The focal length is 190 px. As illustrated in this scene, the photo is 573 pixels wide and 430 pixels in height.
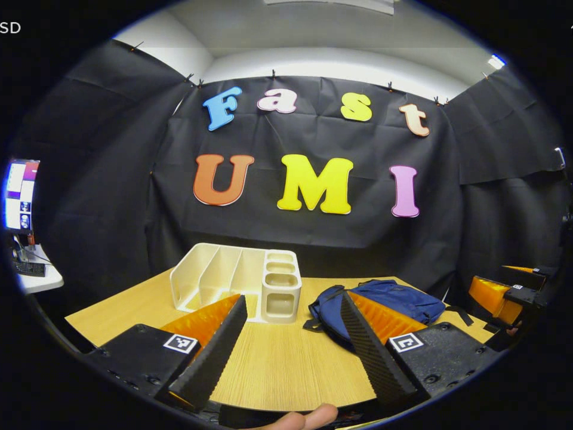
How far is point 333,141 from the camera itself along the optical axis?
84.6 cm

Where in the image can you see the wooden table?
[286,364]

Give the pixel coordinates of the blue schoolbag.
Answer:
[388,299]

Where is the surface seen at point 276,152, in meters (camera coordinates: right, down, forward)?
(-0.053, -0.342, 0.867)

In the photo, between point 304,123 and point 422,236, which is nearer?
point 422,236

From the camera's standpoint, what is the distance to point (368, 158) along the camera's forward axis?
813mm

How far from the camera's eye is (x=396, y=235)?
0.785m

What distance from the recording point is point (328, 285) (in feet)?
2.380

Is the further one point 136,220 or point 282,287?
point 136,220

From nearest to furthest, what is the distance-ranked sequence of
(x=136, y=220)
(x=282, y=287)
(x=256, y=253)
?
(x=282, y=287)
(x=256, y=253)
(x=136, y=220)

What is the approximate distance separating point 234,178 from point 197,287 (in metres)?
0.578

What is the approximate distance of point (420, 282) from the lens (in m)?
0.699

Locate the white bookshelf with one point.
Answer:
(236, 281)

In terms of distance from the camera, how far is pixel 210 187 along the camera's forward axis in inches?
34.21

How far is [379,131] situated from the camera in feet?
2.634

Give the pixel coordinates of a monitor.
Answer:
(19, 194)

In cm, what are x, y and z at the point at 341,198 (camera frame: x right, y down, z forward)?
(25.2, -8.6, 83.4)

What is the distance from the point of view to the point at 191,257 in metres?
0.546

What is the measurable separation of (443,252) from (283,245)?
79.5 cm

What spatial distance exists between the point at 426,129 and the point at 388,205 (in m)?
0.575

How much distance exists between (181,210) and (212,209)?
18.0 cm
